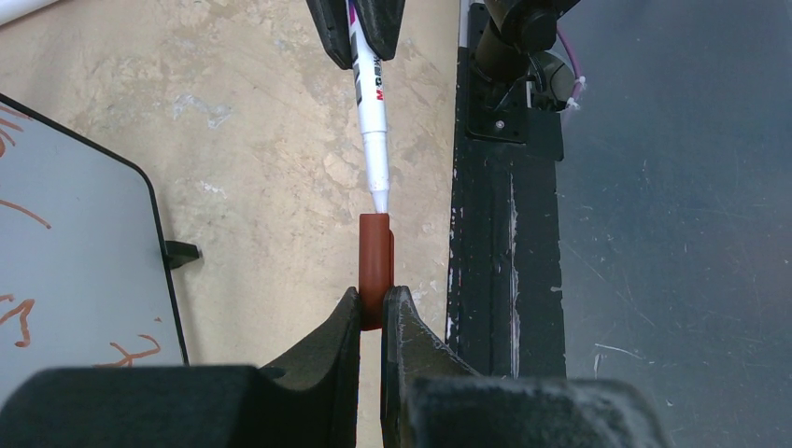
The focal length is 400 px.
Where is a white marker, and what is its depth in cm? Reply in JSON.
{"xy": [367, 64], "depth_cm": 13.8}
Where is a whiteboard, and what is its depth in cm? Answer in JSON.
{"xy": [89, 315], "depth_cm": 23.7}
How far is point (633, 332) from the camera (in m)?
0.382
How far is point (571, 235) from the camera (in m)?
0.409
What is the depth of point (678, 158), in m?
0.469
